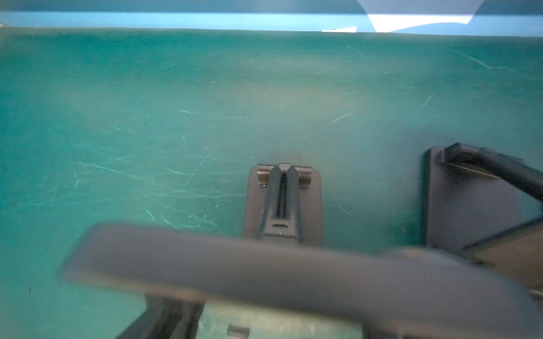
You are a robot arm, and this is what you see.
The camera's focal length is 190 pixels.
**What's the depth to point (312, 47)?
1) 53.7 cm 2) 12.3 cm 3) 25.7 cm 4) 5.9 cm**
3

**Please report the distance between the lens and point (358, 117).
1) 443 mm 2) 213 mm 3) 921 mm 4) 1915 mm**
2

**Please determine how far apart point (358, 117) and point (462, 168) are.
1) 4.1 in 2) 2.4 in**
1

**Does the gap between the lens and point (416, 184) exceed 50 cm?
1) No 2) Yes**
1

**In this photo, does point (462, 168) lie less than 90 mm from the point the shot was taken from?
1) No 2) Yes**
1

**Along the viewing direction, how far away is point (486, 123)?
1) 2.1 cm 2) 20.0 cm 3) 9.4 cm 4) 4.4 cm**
2

